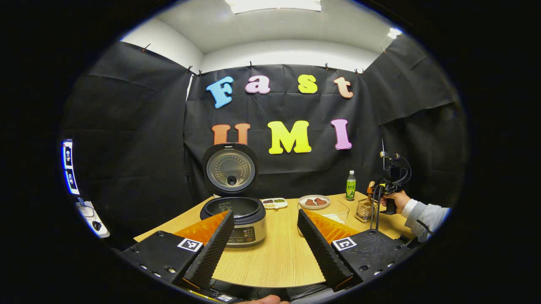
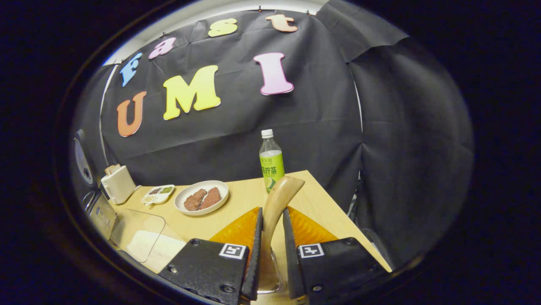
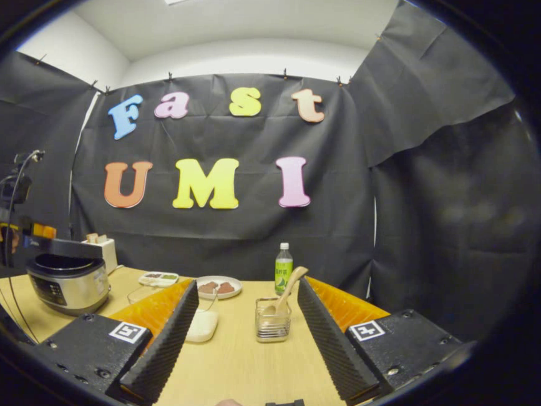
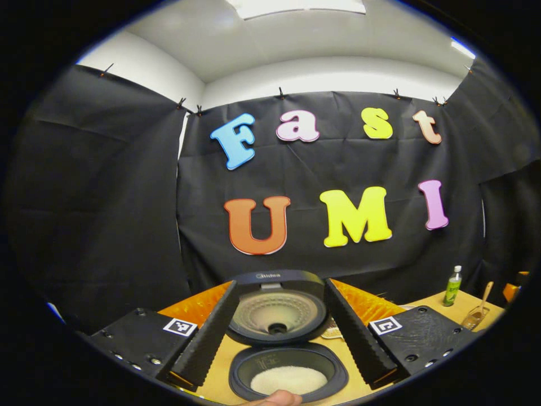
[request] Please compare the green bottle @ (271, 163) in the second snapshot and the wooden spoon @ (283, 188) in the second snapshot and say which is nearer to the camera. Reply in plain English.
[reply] The nearer one is the wooden spoon.
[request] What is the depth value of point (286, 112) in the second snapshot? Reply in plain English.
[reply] About 63.7 centimeters.
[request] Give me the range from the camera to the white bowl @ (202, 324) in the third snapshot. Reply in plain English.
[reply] Estimated at 38.4 centimeters.
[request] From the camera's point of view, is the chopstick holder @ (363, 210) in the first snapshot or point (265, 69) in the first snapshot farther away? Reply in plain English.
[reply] Point (265, 69) in the first snapshot is deeper.
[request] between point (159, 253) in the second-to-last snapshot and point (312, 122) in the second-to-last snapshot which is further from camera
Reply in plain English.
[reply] Farther: point (312, 122) in the second-to-last snapshot
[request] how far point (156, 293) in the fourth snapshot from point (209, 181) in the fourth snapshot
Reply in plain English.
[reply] 66.9 centimeters or so.
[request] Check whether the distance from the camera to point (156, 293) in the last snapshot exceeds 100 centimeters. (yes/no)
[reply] No.
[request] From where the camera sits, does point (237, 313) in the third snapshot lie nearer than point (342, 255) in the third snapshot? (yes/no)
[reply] Yes.
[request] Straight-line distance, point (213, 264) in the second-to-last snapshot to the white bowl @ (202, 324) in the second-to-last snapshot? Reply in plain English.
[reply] Straight line: 62.3 centimeters.
